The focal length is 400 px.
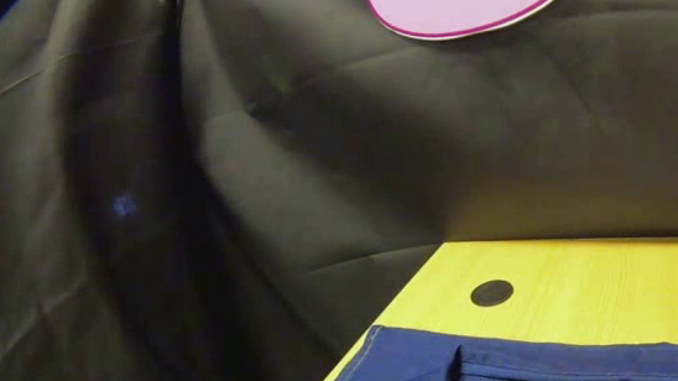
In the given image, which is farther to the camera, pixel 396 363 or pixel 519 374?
pixel 396 363

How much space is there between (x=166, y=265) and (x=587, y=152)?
59.9 centimetres

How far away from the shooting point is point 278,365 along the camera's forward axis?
2.176ft

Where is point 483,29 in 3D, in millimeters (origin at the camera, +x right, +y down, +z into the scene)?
(130, -201, 372)

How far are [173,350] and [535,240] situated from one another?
552mm

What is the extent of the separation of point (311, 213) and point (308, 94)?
8.02 inches

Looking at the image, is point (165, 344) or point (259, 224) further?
point (259, 224)

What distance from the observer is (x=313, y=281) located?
0.665 m

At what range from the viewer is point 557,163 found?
0.386m

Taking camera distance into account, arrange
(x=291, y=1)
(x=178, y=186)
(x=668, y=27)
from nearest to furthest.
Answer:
(x=668, y=27) < (x=291, y=1) < (x=178, y=186)

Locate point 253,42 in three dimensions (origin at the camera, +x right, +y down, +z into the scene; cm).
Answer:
(-15.1, -25.4, 56.2)

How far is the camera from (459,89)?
1.380ft

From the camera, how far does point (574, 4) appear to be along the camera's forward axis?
0.984 feet

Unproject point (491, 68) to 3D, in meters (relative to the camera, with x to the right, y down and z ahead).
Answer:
(0.148, -0.154, 0.387)

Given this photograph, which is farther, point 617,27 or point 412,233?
point 412,233

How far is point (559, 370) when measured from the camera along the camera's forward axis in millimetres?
239

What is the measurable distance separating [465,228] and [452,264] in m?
0.059

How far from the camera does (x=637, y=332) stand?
0.782 ft

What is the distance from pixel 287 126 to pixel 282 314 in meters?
0.370

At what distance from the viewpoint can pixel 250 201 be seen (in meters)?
0.662

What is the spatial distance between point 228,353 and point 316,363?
191 mm

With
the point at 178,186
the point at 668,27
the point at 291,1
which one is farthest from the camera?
the point at 178,186

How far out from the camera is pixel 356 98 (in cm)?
50.8
